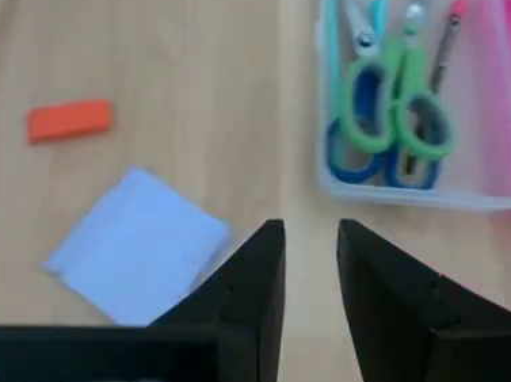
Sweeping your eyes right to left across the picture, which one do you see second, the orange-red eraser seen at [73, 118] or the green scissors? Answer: The orange-red eraser.
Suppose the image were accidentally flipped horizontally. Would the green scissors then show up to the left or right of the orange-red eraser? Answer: Left.
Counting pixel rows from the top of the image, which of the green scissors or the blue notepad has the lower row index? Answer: The green scissors.
